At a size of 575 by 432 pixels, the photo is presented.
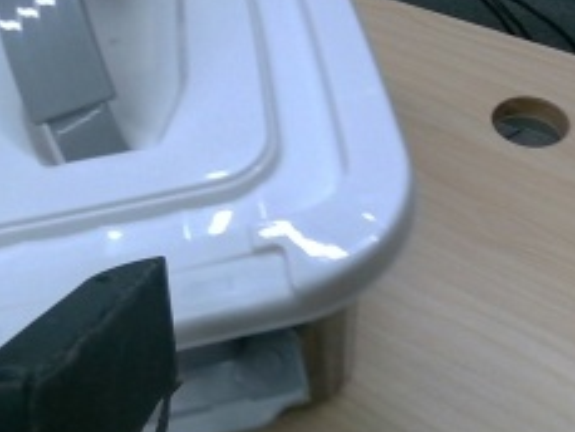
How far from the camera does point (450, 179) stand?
0.316 meters

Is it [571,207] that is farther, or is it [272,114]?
[571,207]

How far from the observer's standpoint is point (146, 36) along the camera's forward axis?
8.13 inches

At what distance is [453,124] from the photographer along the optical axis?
1.134 ft

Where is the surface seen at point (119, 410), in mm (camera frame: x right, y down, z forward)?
(-22, 26, 76)

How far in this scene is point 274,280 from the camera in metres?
0.129

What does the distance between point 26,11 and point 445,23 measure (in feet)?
1.095

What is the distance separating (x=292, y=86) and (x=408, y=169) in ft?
0.172

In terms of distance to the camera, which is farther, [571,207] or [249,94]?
[571,207]

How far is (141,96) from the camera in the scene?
0.602 feet

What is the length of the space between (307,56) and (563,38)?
151.2 centimetres

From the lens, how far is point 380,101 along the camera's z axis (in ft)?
0.529

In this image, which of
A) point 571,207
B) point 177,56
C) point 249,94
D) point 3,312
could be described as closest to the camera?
point 3,312

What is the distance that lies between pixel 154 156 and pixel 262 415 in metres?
0.125

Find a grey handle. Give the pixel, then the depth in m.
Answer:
[51,56], 0.163 m

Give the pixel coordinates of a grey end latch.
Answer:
[239,388]

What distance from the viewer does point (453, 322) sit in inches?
10.10

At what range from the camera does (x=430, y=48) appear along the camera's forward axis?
0.400 meters

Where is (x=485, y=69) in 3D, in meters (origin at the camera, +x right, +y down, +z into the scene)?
(0.141, -0.105, 0.377)
